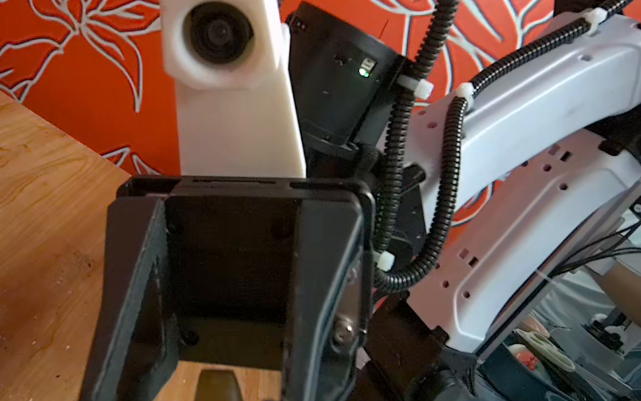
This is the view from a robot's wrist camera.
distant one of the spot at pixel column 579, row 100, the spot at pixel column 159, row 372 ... spot at pixel column 579, row 100
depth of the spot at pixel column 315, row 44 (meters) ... 0.221
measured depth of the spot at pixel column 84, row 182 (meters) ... 0.534
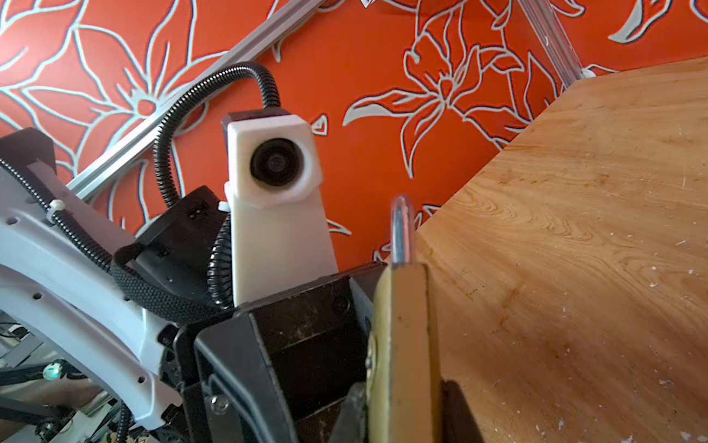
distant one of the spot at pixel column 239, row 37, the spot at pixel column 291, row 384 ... spot at pixel column 239, row 37
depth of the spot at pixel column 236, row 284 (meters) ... 0.167
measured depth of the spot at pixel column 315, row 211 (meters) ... 0.172
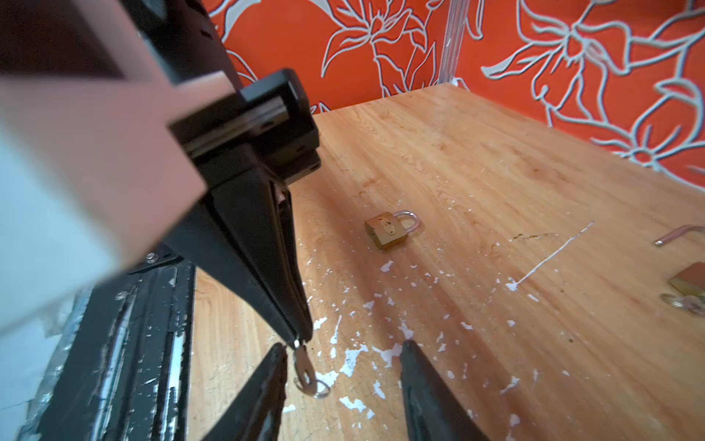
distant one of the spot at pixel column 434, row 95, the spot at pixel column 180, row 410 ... spot at pixel column 434, row 95
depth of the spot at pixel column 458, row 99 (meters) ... 0.661
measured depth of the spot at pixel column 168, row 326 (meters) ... 0.276
